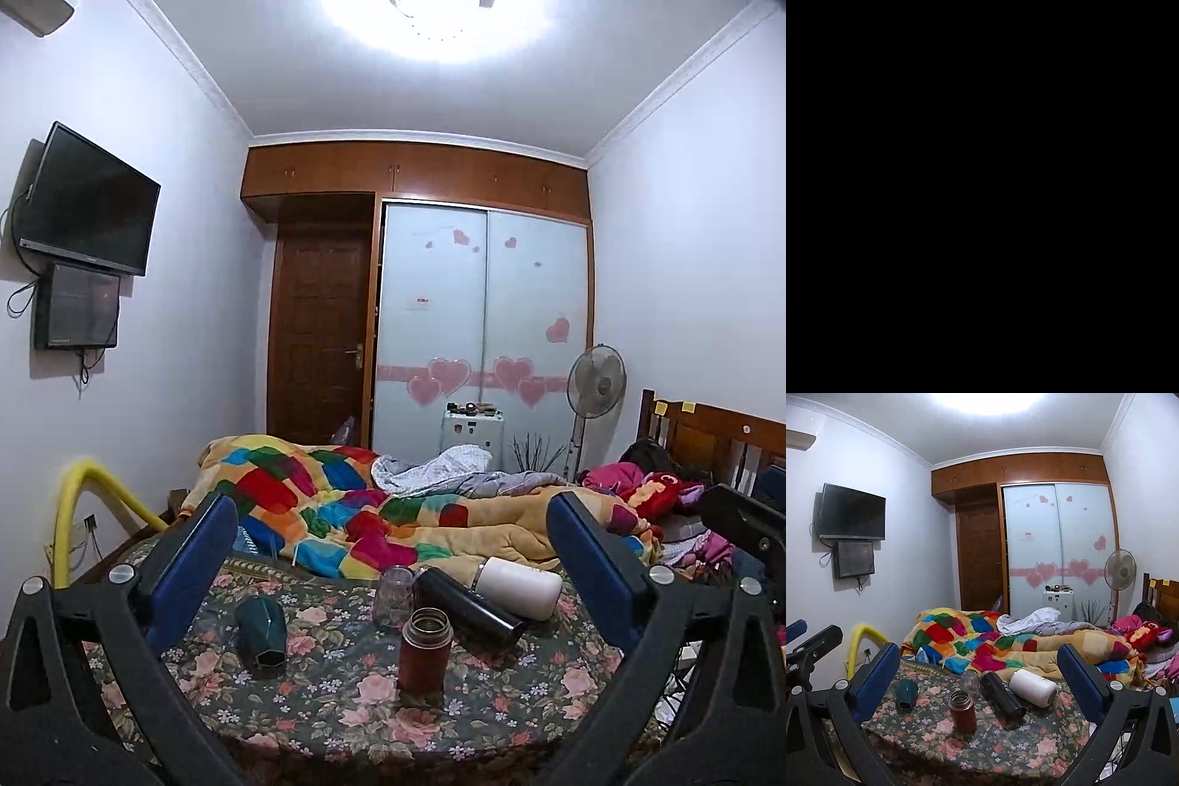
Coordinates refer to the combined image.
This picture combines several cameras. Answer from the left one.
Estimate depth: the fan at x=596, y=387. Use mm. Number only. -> 1864
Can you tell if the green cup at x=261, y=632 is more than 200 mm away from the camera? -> yes
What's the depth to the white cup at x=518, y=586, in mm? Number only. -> 496
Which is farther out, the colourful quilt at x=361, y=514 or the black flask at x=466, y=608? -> colourful quilt
